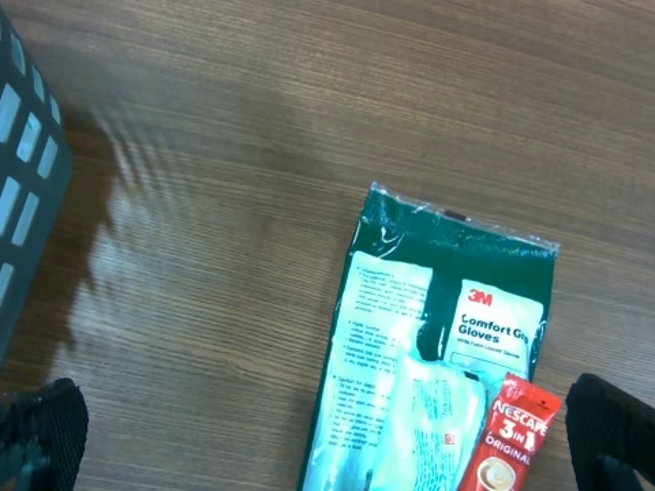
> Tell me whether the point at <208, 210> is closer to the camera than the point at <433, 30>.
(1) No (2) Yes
2
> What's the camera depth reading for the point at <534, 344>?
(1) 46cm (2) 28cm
2
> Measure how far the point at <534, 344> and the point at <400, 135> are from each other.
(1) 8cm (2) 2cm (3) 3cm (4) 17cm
4
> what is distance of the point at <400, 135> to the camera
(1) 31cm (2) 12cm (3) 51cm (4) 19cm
1
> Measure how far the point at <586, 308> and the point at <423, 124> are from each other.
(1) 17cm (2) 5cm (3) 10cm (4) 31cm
1
